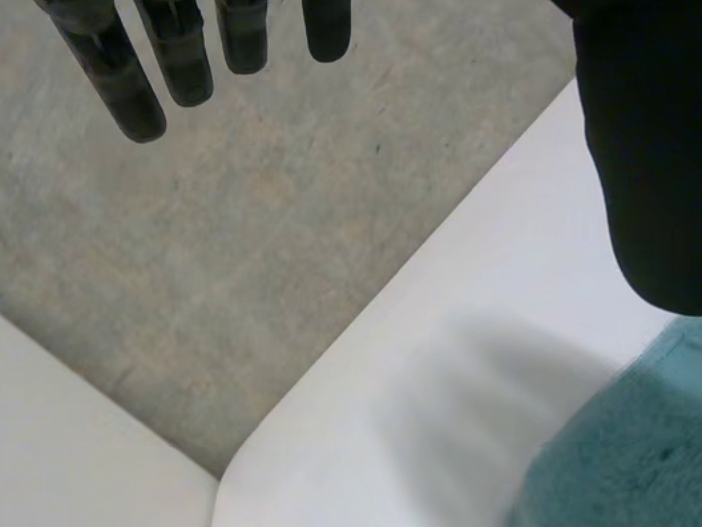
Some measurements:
Seen from the camera, the point at 314,107 lies at a depth of 20in.
In camera coordinates, the point at 281,304 has a depth of 21in.
The distance separating the point at 398,0 and the point at 314,107 is roughly 5in.
